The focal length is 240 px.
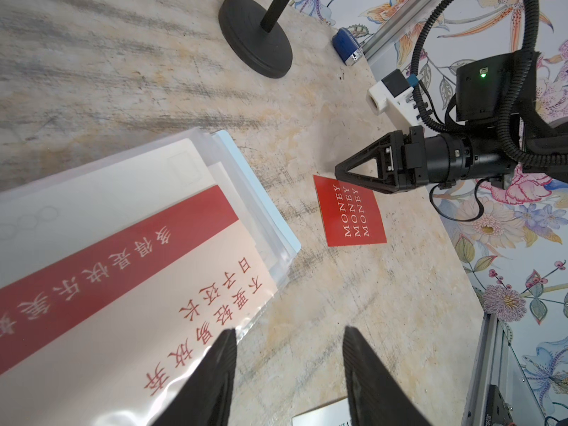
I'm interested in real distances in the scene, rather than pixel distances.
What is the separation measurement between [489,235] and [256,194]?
626 mm

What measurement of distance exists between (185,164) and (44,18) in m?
0.151

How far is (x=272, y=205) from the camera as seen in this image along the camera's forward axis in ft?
0.850

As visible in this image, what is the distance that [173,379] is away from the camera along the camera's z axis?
13.8 centimetres

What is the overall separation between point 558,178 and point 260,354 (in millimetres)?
314

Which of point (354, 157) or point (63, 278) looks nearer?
point (63, 278)

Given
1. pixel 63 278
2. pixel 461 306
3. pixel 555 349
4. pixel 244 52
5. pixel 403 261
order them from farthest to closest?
pixel 555 349 → pixel 461 306 → pixel 403 261 → pixel 244 52 → pixel 63 278

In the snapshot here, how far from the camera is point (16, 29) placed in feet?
0.559

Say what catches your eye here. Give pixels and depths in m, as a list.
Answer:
- red strip (119, 291): 0.133 m

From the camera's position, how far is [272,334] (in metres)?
0.215

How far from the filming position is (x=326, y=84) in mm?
427

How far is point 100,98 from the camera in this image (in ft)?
0.622

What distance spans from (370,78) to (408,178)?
1.356 feet

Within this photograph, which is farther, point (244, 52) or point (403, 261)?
point (403, 261)

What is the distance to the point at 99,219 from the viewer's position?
0.136 meters

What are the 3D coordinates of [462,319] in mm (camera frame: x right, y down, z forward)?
(352, 196, 462)

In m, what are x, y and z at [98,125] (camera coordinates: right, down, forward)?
(-0.140, -0.062, 0.183)

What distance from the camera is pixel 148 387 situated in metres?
0.131
